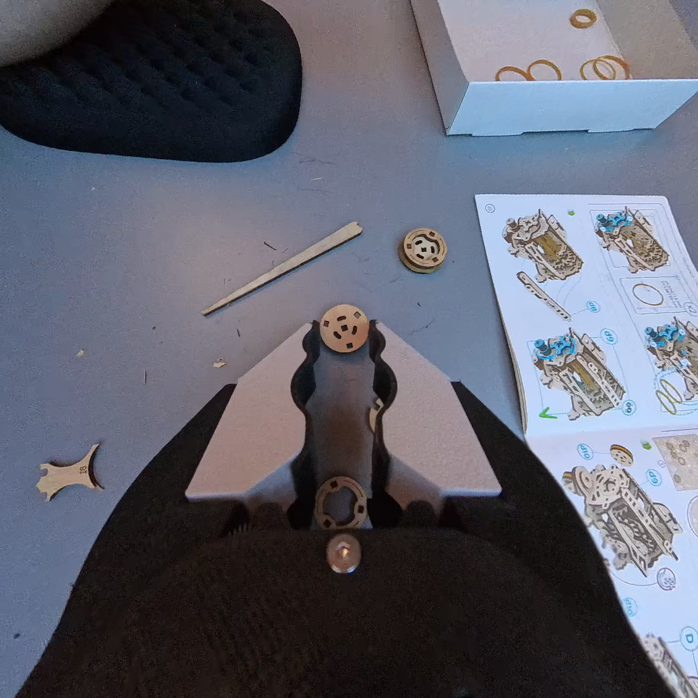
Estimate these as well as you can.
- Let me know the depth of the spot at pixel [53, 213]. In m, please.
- 0.166 meters
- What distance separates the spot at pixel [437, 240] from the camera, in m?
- 0.174 meters
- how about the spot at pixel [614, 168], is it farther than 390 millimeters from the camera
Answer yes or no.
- no
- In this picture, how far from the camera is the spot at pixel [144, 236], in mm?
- 167 millimeters
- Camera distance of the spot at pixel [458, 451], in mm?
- 72 millimeters
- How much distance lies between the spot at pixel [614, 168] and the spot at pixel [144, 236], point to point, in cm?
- 31.8 centimeters
